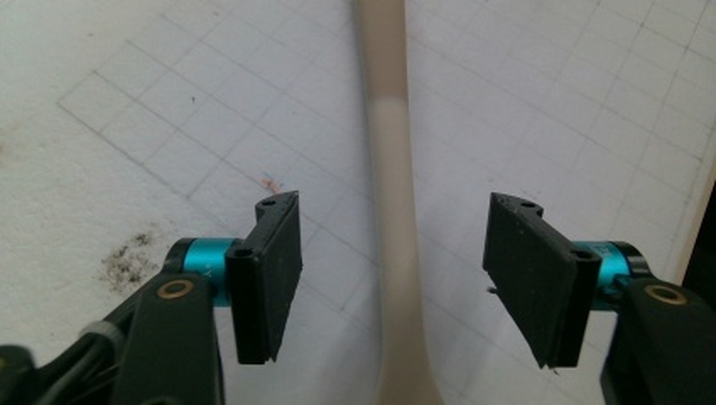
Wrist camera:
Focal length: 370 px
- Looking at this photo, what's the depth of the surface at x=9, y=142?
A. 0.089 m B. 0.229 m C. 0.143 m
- C. 0.143 m
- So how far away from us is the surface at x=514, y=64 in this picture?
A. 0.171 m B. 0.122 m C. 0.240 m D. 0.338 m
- A. 0.171 m
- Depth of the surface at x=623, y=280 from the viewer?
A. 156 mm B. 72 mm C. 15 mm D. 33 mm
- B. 72 mm
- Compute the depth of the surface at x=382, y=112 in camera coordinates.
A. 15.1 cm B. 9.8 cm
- A. 15.1 cm
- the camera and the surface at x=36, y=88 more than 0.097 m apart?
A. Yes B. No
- A. Yes
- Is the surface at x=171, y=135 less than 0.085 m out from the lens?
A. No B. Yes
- A. No
